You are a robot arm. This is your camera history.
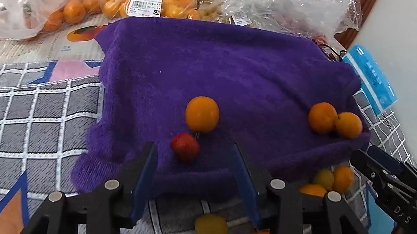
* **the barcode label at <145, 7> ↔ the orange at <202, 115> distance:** 8.1 in
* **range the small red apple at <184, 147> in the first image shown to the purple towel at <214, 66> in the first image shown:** 5.3 in
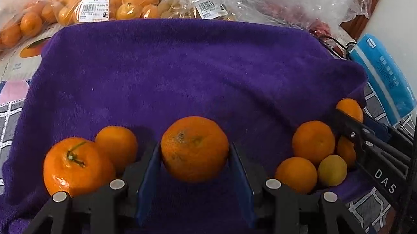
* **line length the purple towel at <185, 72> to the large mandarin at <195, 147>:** 4.4 in
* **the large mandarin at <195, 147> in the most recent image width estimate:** 1.6 in
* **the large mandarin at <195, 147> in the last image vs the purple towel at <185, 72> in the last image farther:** the purple towel
